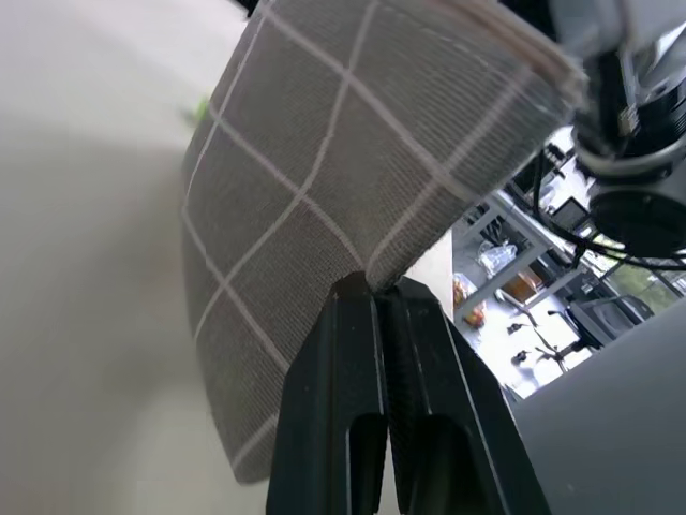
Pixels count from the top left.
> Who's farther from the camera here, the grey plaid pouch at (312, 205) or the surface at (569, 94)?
The grey plaid pouch at (312, 205)
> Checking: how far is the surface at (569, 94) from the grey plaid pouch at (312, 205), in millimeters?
67 mm
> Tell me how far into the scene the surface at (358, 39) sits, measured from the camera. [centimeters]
10.1 cm
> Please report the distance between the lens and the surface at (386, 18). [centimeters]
9.1 cm
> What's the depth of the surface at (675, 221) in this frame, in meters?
0.259 m
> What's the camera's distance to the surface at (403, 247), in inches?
3.2 in
